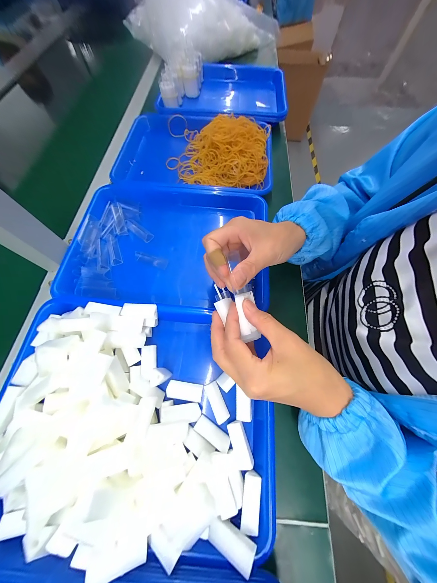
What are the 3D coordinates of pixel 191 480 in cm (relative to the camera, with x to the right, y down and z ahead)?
(-2.8, 19.3, 18.8)

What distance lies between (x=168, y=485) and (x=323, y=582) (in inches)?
7.95

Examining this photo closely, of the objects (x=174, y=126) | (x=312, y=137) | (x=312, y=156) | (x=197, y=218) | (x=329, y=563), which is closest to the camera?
(x=329, y=563)

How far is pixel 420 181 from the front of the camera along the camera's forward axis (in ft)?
0.603

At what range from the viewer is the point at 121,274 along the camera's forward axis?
1.019ft

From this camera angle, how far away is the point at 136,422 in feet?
0.635

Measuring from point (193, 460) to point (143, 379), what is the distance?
10.6 cm

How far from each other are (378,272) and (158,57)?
0.945 meters

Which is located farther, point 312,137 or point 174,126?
point 312,137

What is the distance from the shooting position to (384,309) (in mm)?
182

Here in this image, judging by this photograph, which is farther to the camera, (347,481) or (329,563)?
(329,563)

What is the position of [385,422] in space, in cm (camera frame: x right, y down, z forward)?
(13.6, 10.7, 15.0)

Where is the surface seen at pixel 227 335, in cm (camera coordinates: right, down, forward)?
(0.9, 4.4, 18.4)

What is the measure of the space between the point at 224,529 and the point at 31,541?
164mm

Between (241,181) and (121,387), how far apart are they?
1.375ft

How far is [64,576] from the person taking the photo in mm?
153

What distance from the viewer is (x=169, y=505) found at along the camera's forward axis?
17.4 cm

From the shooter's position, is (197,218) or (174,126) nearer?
(197,218)

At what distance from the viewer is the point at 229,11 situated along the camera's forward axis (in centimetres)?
57.9

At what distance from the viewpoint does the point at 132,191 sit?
0.364 meters

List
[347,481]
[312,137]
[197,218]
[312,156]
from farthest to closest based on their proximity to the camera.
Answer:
[312,137]
[312,156]
[197,218]
[347,481]

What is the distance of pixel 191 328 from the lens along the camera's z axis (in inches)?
11.04

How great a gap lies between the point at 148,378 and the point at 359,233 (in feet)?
1.060
